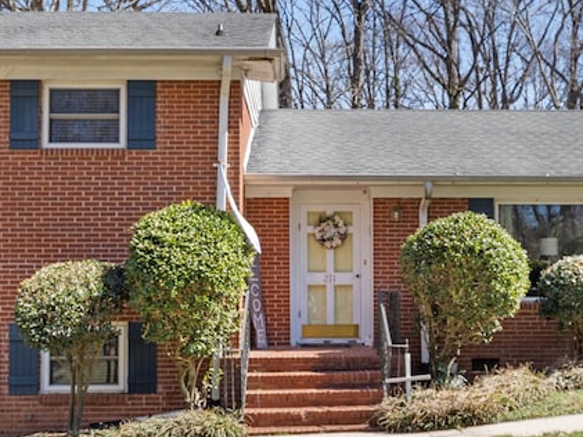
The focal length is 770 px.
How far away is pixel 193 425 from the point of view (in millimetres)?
7891

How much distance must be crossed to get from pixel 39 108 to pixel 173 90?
161 centimetres

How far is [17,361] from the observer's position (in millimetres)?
9161

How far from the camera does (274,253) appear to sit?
1075 centimetres

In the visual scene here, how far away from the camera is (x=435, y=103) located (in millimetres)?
25640

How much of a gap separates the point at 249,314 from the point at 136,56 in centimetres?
360

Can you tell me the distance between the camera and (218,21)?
11.4 m

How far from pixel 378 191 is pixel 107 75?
3.91m

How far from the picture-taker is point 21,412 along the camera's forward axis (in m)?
9.15

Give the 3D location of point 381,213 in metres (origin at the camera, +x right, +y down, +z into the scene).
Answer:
(1.26, -0.07, 10.72)

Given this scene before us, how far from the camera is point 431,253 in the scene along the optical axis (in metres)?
8.92

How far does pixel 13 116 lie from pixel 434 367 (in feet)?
19.4

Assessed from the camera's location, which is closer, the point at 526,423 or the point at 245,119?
the point at 526,423

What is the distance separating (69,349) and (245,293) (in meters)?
2.07

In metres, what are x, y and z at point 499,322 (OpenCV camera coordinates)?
(2.52, 1.27, 9.22)

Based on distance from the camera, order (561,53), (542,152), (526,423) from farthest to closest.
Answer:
1. (561,53)
2. (542,152)
3. (526,423)

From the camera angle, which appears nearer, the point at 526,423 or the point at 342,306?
the point at 526,423

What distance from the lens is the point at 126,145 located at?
935 cm

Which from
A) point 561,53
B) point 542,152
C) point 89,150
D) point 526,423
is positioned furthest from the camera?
point 561,53

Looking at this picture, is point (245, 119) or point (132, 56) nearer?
point (132, 56)

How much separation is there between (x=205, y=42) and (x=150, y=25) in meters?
1.60

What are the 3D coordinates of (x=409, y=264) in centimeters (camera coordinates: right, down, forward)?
(141, 55, 913)

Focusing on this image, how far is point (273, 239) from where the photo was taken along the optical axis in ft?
35.2
